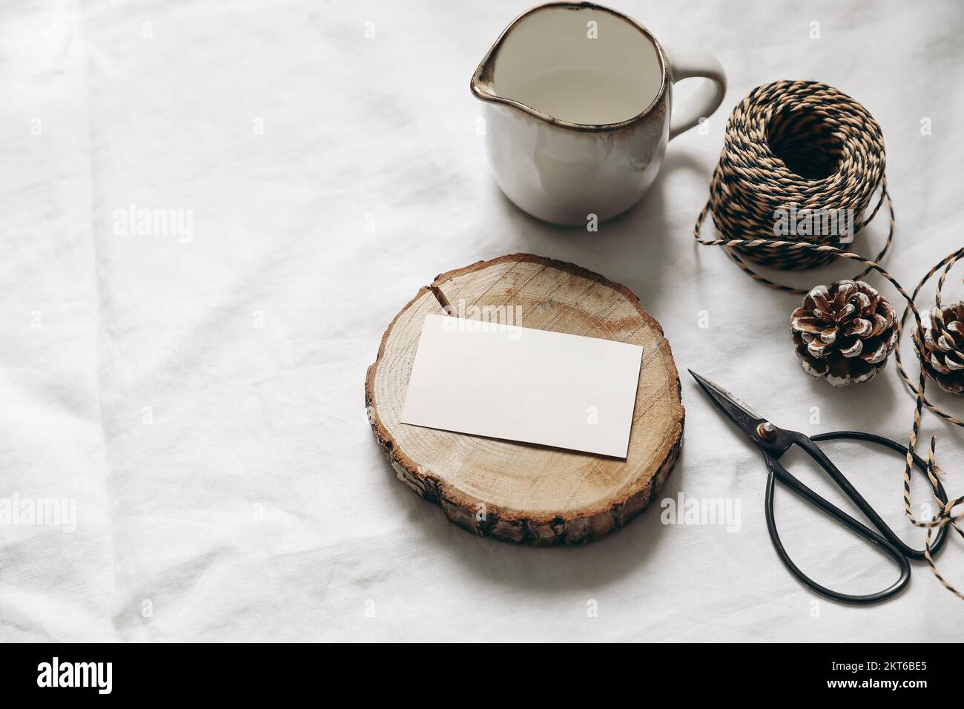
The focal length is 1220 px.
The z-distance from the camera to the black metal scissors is 475 mm.
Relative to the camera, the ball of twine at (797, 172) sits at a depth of 515 mm.
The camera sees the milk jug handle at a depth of 513 mm.
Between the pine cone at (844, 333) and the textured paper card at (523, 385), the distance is 127 mm.
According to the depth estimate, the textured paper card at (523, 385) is 480 mm from the camera.
